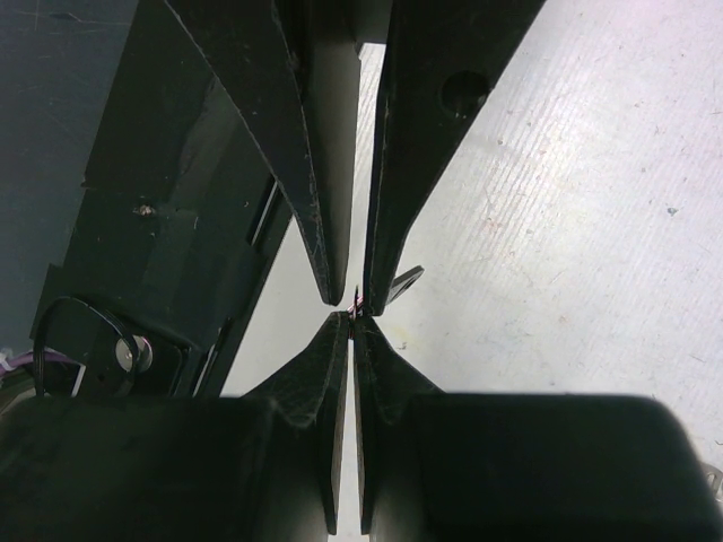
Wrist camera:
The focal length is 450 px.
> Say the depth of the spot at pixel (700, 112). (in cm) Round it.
27
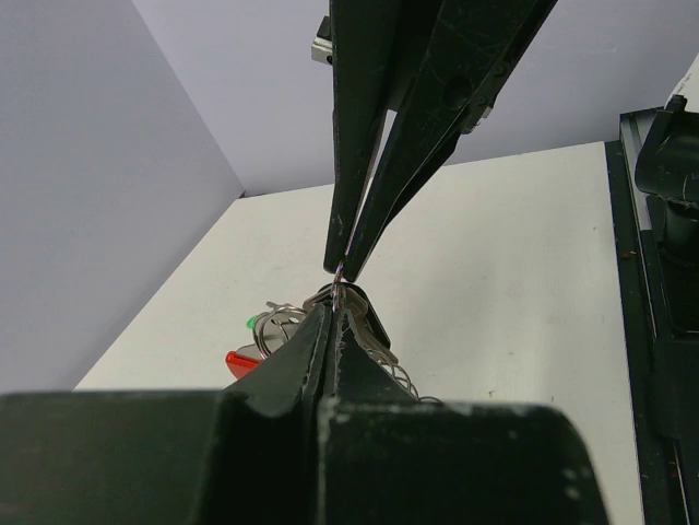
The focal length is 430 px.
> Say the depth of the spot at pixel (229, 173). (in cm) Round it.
95
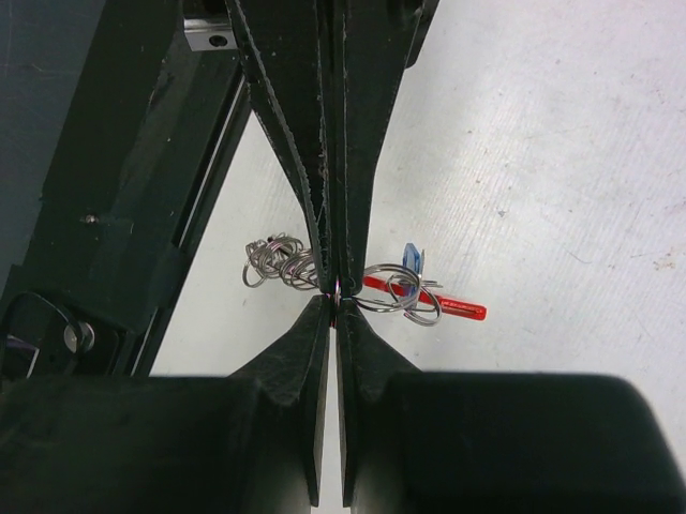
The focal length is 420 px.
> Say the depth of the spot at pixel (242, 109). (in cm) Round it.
36
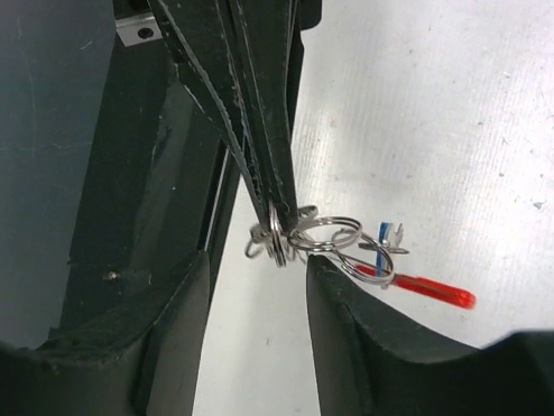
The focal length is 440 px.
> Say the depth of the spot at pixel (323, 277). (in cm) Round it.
12
